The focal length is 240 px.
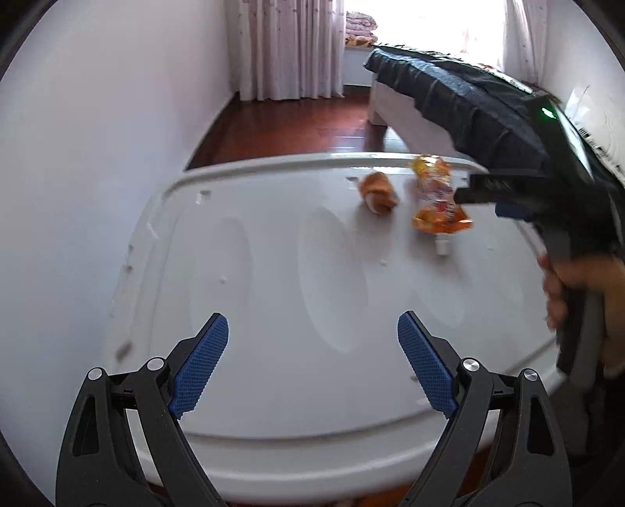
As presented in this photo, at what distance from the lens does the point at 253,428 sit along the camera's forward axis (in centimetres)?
15.6

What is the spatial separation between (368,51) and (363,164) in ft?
6.056

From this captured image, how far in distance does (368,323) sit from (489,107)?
590 millimetres

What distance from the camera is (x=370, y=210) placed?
0.309 meters

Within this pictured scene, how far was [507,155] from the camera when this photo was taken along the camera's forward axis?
0.370 meters

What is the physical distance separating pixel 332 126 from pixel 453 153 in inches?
34.18

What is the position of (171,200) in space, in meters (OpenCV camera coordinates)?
(-0.225, -0.085, 0.323)

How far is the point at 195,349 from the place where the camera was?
78 mm

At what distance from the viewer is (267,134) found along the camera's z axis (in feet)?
4.013

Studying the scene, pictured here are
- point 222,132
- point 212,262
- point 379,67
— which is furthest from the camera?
point 222,132

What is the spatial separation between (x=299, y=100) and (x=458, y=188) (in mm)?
1815

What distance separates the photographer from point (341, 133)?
124.0cm

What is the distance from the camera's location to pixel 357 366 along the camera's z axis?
193mm

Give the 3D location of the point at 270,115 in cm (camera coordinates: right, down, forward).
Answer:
(-30.5, -94.7, 141.7)

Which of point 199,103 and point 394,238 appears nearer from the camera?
point 394,238

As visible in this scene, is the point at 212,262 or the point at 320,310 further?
the point at 212,262

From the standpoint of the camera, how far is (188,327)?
209 mm
